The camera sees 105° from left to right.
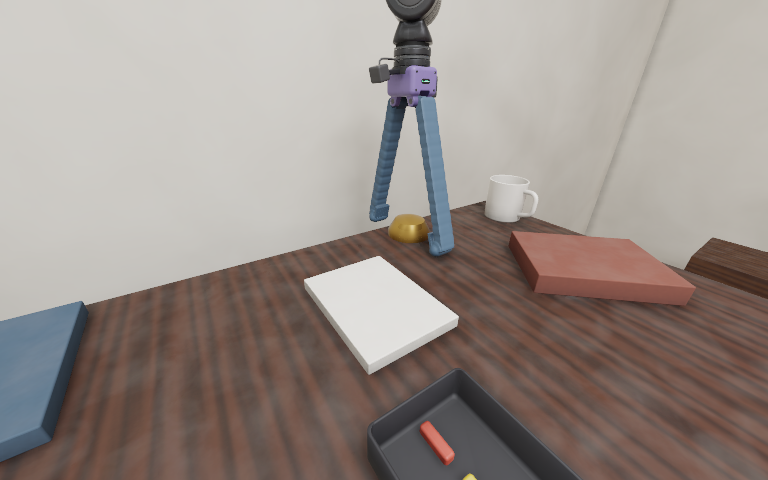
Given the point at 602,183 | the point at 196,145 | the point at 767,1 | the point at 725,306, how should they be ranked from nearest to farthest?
the point at 725,306
the point at 196,145
the point at 767,1
the point at 602,183

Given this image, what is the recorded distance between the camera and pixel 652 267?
0.478 meters

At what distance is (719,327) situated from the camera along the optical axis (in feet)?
1.335

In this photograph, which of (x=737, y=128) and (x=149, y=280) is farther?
(x=737, y=128)

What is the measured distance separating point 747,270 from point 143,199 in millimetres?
2053

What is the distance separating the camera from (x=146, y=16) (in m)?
0.533

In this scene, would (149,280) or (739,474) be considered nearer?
(739,474)

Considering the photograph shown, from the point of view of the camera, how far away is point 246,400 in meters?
0.297

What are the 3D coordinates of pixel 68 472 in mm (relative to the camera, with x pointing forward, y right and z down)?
(238, -254, 187)

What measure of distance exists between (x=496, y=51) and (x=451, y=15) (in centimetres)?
24.5

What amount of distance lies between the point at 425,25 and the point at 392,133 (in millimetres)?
185

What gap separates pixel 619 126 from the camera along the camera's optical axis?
182.9 cm

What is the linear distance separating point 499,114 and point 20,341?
1.343 m

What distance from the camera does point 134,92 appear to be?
0.562m

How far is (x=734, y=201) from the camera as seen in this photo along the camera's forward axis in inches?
61.36

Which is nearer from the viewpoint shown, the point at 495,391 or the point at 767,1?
the point at 495,391

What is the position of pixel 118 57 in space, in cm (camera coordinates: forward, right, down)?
(53.3, -47.7, -32.8)

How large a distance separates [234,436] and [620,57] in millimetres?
2150

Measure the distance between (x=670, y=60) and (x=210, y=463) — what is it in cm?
249.6

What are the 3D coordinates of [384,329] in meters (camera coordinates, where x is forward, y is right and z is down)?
(0.364, 0.001, 0.110)

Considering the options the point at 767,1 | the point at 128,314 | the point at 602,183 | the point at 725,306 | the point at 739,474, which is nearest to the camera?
the point at 739,474

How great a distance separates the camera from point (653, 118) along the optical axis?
1740mm

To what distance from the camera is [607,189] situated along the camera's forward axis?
2.014 metres
